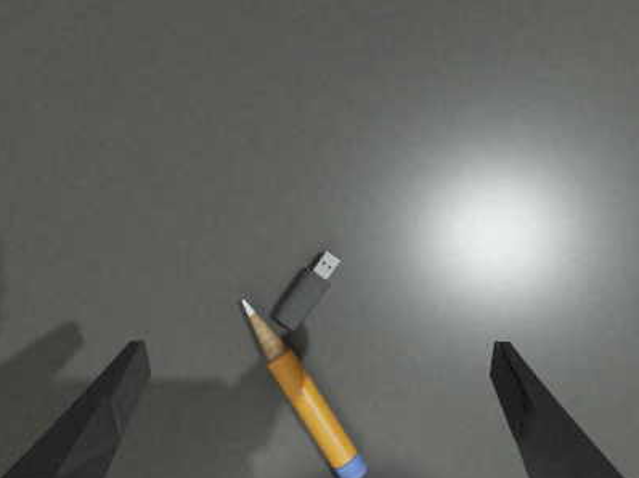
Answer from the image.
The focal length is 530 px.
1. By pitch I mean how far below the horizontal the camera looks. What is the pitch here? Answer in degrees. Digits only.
88
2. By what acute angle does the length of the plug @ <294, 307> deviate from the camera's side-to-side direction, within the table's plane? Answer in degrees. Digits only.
54
